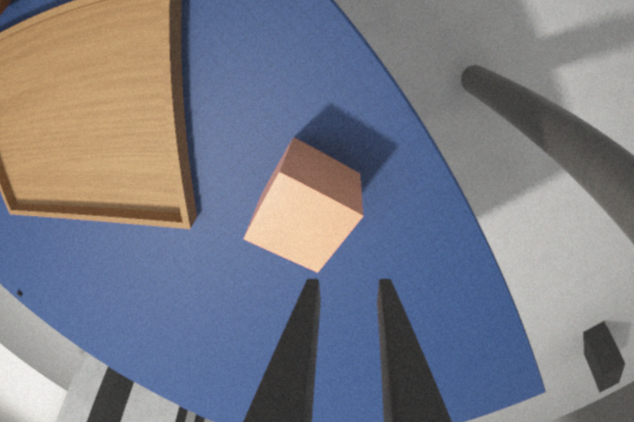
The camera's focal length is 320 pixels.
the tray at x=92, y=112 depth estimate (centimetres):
16.0
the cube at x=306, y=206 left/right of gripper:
left
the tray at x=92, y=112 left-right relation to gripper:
left
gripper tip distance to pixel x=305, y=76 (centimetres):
12.2
